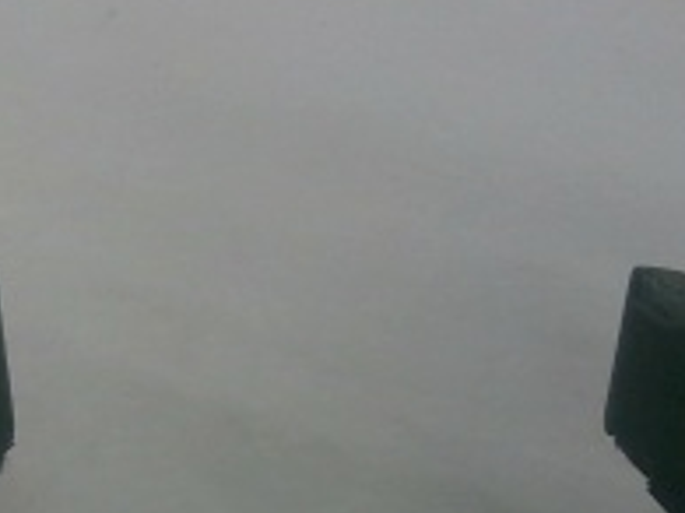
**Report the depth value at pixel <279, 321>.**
~14.0 cm

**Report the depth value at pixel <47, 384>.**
~13.0 cm

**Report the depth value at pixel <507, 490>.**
~12.7 cm

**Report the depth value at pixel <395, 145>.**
~16.4 cm

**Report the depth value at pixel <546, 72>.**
~17.6 cm

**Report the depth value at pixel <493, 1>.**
~18.7 cm

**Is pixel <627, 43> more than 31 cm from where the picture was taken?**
no

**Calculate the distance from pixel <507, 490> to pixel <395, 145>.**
~7.3 cm

